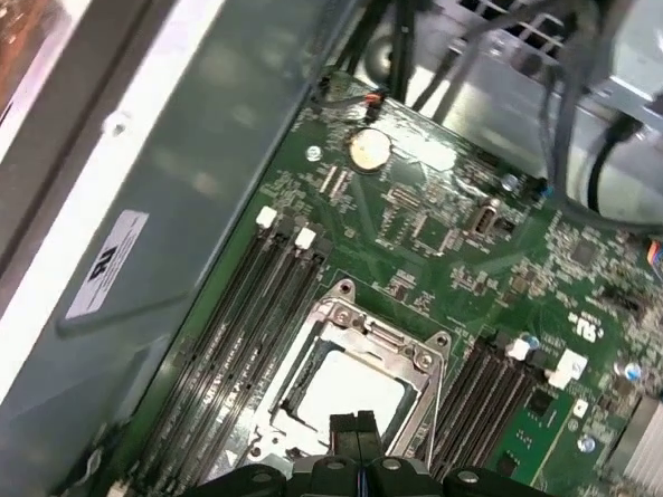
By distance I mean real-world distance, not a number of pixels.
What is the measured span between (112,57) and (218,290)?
0.522 feet

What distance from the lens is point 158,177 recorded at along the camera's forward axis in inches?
4.54

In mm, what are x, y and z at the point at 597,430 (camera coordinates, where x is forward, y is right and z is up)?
(227, 138, -95)

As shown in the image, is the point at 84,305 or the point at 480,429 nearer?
the point at 84,305

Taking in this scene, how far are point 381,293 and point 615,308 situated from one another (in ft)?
0.40

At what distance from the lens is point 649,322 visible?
22.9 centimetres

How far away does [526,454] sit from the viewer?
0.20 meters

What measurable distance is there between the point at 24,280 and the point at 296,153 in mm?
165

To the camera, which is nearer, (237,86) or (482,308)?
(237,86)

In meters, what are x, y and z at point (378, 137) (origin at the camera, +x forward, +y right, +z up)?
(0.220, 0.023, 0.054)

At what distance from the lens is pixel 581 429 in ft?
0.74

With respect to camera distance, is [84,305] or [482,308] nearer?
[84,305]

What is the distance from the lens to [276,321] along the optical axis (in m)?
0.22

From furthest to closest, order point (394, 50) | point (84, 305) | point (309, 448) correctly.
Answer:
point (394, 50) > point (309, 448) > point (84, 305)

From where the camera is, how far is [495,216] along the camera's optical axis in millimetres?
214

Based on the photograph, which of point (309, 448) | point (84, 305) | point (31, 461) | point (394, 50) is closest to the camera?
point (84, 305)

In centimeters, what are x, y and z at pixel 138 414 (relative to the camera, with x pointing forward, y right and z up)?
(21.7, -9.6, -8.3)

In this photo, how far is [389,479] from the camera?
0.334ft

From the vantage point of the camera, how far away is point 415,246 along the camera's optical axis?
225 mm

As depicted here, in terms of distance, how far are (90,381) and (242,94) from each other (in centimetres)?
10.7

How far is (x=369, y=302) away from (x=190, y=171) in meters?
0.12

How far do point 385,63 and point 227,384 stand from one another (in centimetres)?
18.8

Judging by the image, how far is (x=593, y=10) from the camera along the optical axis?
0.534ft
